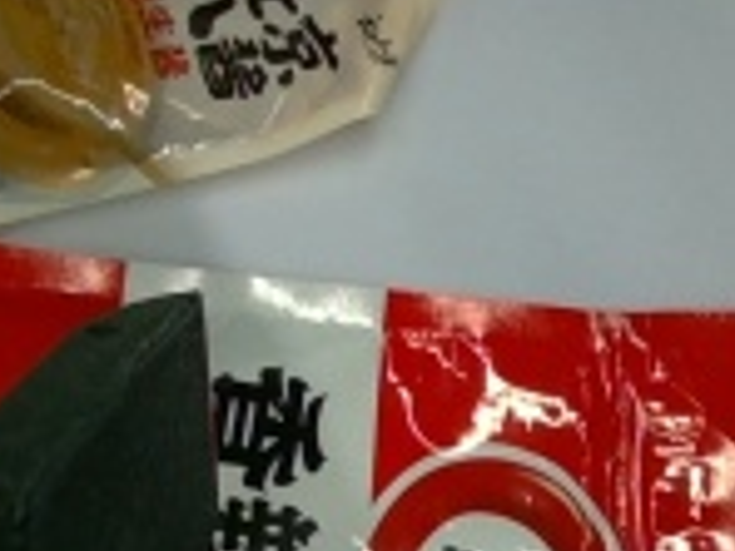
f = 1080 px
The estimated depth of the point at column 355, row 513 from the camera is 9.2 inches.
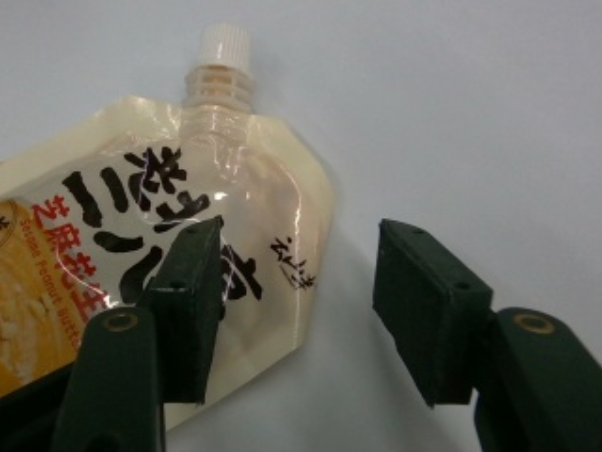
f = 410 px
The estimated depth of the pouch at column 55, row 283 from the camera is 3.8 inches.
